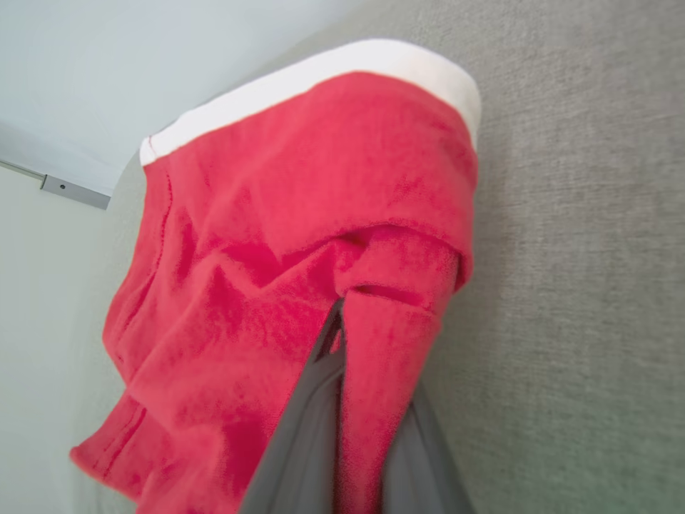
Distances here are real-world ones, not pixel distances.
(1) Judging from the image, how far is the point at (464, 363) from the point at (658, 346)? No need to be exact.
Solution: ~6 cm
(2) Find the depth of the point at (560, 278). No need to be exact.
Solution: ~11 cm
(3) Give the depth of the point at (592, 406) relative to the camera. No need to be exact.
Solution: ~9 cm
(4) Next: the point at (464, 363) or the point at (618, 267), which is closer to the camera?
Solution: the point at (618, 267)
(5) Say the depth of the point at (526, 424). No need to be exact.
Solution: ~10 cm
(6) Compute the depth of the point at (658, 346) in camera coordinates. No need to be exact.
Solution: ~9 cm
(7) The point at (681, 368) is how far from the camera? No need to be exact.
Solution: ~8 cm
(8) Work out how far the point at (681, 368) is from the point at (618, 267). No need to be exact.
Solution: ~3 cm
